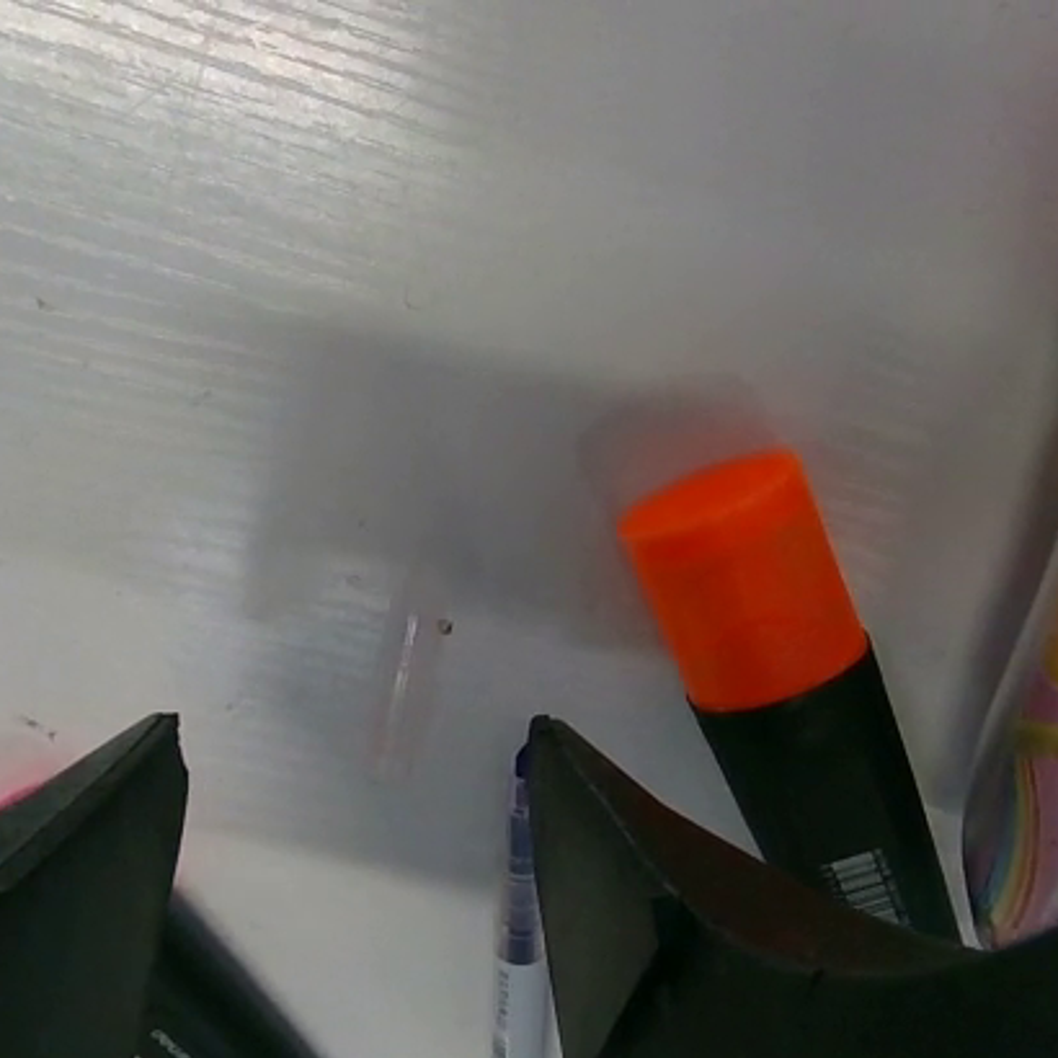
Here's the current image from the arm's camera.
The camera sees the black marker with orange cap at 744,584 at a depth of 140 millimeters.
